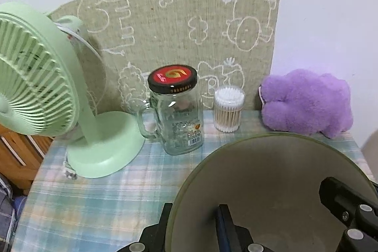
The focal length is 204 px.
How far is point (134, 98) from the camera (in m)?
0.426
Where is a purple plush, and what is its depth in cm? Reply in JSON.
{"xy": [305, 111], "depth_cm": 33.9}
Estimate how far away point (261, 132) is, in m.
0.390
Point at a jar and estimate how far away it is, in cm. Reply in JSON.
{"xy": [178, 114], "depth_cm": 29.0}
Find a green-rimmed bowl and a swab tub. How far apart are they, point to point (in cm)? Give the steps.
Green-rimmed bowl: pixel (275, 190), depth ≈ 13.8 cm
Swab tub: pixel (229, 111), depth ≈ 35.0 cm
Difference across the image ≈ 10.4 cm
Depth difference = 35.0 - 13.8 = 21.2 cm
Total distance = sqrt(difference across the image^2 + depth difference^2) = sqrt(10.4^2 + 21.2^2) = 23.6 cm
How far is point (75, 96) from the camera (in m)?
0.192
